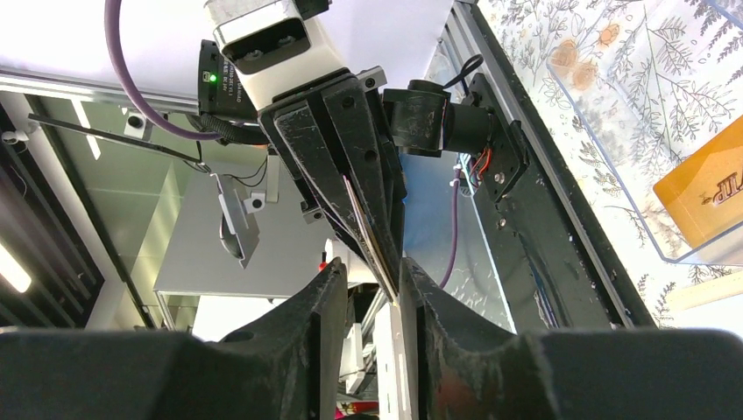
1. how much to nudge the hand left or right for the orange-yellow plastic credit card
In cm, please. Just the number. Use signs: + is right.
18.1
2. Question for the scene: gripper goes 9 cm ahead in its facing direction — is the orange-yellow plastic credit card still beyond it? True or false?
false
